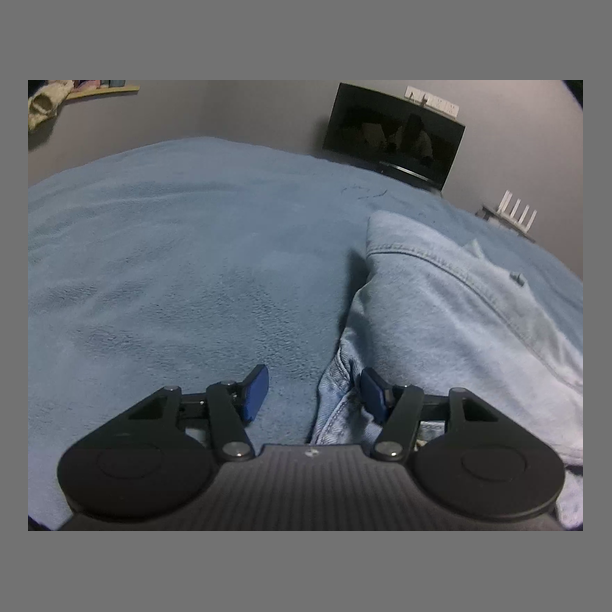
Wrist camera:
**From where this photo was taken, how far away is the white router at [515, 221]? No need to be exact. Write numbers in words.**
One thousand two hundred twenty-three millimetres.

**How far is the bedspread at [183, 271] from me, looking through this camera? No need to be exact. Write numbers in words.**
One hundred eighty-eight millimetres.

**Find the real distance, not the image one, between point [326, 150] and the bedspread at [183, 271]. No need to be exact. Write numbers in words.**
One thousand four hundred sixteen millimetres.

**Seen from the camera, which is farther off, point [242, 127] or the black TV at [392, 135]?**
Point [242, 127].

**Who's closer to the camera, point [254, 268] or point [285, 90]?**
Point [254, 268].

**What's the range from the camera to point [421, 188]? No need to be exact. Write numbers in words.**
One thousand three hundred millimetres.

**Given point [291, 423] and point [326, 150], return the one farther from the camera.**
Point [326, 150].

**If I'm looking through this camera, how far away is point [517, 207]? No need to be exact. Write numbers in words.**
One thousand one hundred eighty millimetres.

